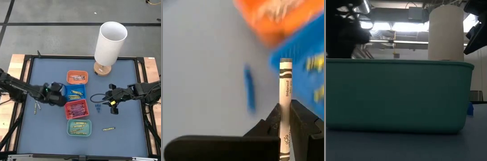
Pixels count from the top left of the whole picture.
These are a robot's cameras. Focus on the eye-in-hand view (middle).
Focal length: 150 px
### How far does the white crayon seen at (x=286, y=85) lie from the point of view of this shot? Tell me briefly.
The depth of the white crayon seen at (x=286, y=85) is 0.093 m.

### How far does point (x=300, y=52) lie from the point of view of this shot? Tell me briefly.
The depth of point (x=300, y=52) is 0.194 m.

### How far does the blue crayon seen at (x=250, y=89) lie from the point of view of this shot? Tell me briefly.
The depth of the blue crayon seen at (x=250, y=89) is 0.198 m.

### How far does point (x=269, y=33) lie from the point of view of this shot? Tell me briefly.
The depth of point (x=269, y=33) is 0.216 m.

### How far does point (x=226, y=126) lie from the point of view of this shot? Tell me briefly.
The depth of point (x=226, y=126) is 0.197 m.

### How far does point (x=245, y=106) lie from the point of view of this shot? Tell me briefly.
The depth of point (x=245, y=106) is 0.200 m.

